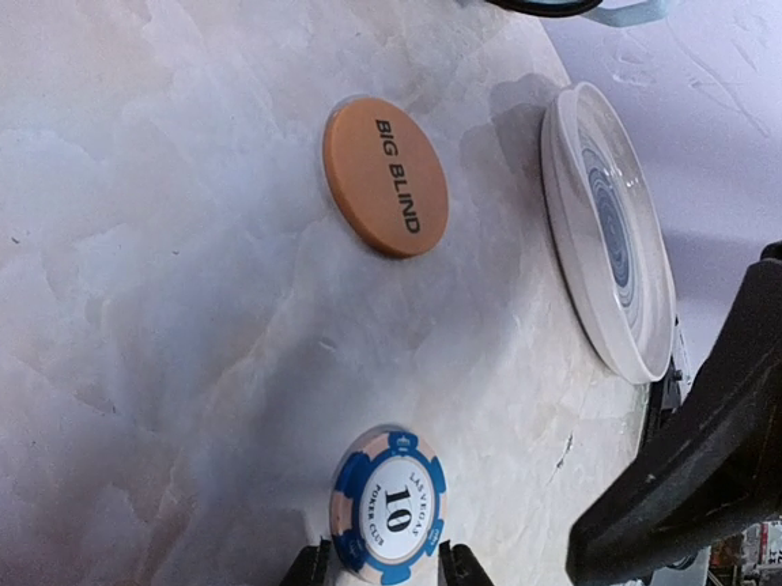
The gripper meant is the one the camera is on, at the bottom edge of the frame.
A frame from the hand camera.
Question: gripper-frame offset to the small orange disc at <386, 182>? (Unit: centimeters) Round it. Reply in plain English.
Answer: Estimate: 0 centimetres to the right, 7 centimetres up and 7 centimetres forward.

